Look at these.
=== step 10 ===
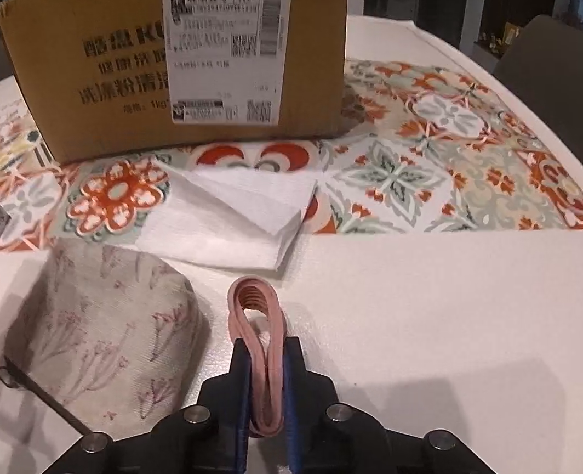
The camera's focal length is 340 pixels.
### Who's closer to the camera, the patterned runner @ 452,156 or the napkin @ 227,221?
The napkin.

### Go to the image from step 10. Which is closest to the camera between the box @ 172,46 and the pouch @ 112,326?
The pouch.

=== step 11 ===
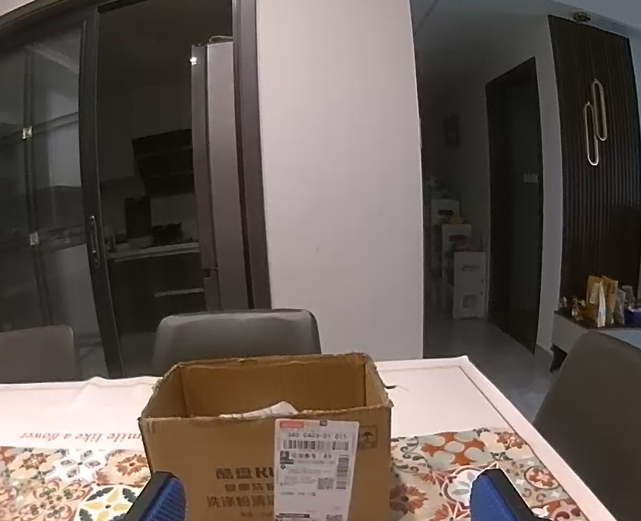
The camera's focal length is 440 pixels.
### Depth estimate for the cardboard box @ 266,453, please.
Approximately 14.4 inches.

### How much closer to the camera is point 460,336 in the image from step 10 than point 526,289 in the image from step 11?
114.1 inches.

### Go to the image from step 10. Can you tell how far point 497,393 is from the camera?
Approximately 4.7 inches.

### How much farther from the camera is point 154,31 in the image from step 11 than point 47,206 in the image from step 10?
74.7 inches.

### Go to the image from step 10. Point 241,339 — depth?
Approximately 4.6 inches.

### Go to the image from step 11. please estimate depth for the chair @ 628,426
Approximately 17.8 inches.

